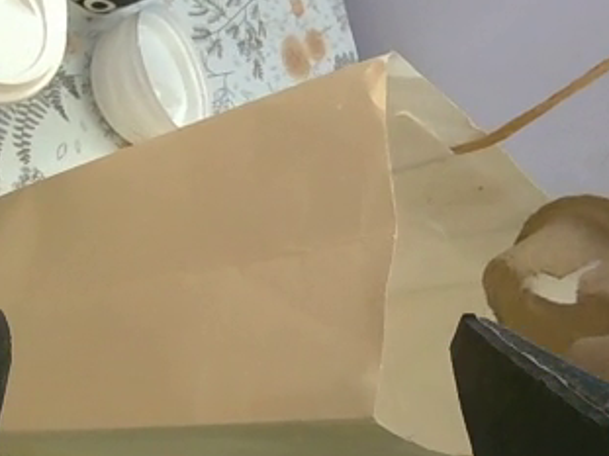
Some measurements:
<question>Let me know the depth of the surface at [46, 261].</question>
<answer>0.306 m.</answer>
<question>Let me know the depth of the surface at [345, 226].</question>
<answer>0.224 m.</answer>
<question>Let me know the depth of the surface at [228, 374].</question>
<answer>0.226 m.</answer>
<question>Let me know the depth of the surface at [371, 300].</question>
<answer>0.209 m.</answer>
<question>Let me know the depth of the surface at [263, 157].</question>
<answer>0.252 m.</answer>
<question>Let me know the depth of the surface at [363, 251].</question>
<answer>0.217 m.</answer>
